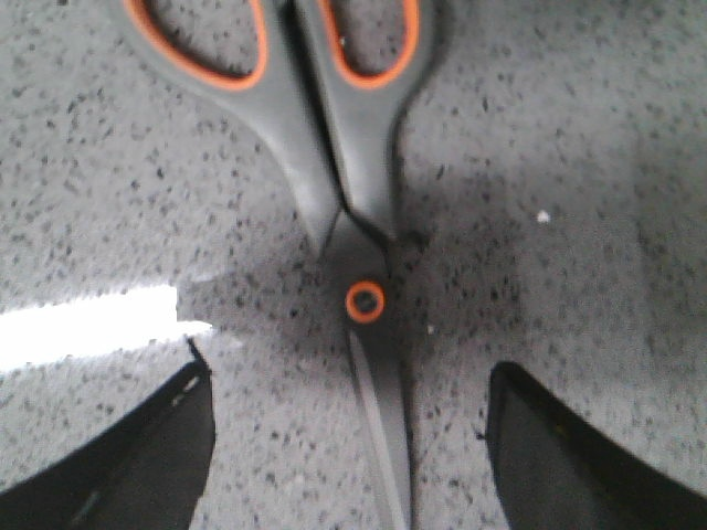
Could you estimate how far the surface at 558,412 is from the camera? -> 3.7 inches.
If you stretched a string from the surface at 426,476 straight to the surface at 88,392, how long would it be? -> 4.0 inches.
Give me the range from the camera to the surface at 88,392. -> 6.1 inches.
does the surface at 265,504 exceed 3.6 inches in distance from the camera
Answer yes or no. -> Yes.
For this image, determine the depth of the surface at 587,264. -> 6.1 inches.
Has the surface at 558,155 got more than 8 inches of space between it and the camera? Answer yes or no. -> No.
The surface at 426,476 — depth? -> 6.4 inches.
